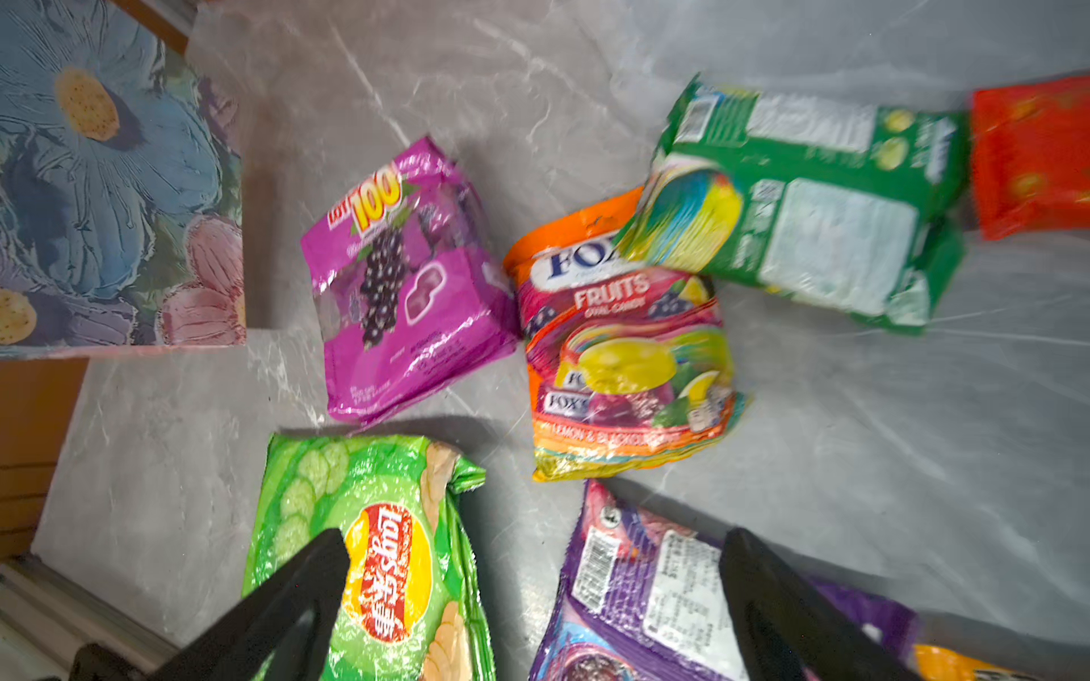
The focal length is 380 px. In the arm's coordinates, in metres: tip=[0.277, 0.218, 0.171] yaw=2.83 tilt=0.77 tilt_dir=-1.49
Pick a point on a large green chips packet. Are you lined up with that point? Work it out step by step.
Large green chips packet: at (800, 194)
Spot straight below the gripper: (624, 479)
Offset right in the picture ≈ 0.105 m
Offset up in the picture ≈ 0.142 m
Picture right, in the arm's axes = (cos(yaw), sin(yaw)) = (cos(2.83), sin(2.83)) = (-0.952, 0.307)
Picture up, in the arm's axes = (-sin(yaw), cos(yaw)) = (-0.307, -0.952)
Move = offset right × picture right + offset up × picture up = 0.105 × (-0.952, 0.307) + 0.142 × (-0.307, -0.952) = (-0.144, -0.103) m
Goal = tip + move = (0.277, 0.218) + (-0.144, -0.103) = (0.133, 0.115) m
Distance to move = √((-0.144)² + (-0.103)²) = 0.177 m
Lined up (within 0.02 m)? 0.177 ≥ 0.02, so no
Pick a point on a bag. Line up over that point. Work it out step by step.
Bag: at (633, 398)
Spot straight below the gripper: (624, 479)
Offset right in the picture ≈ 0.013 m
Offset up in the picture ≈ 0.044 m
Picture right, in the arm's axes = (cos(yaw), sin(yaw)) = (cos(2.83), sin(2.83)) = (-0.952, 0.307)
Picture up, in the arm's axes = (-sin(yaw), cos(yaw)) = (-0.307, -0.952)
Move = offset right × picture right + offset up × picture up = 0.013 × (-0.952, 0.307) + 0.044 × (-0.307, -0.952) = (-0.026, -0.038) m
Goal = tip + move = (0.277, 0.218) + (-0.026, -0.038) = (0.251, 0.180) m
Distance to move = √((-0.026)² + (-0.038)²) = 0.046 m
Already lined up (within 0.02 m)? 0.046 ≥ 0.02, so no
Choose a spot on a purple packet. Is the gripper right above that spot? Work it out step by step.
Purple packet: at (414, 299)
Spot straight below the gripper: (624, 479)
Offset right in the picture ≈ -0.116 m
Offset up in the picture ≈ 0.103 m
Picture right, in the arm's axes = (cos(yaw), sin(yaw)) = (cos(2.83), sin(2.83)) = (-0.952, 0.307)
Picture up, in the arm's axes = (-sin(yaw), cos(yaw)) = (-0.307, -0.952)
Move = offset right × picture right + offset up × picture up = -0.116 × (-0.952, 0.307) + 0.103 × (-0.307, -0.952) = (0.079, -0.134) m
Goal = tip + move = (0.277, 0.218) + (0.079, -0.134) = (0.356, 0.084) m
Distance to move = √(0.079² + (-0.134)²) = 0.156 m
Lined up (within 0.02 m)? 0.156 ≥ 0.02, so no
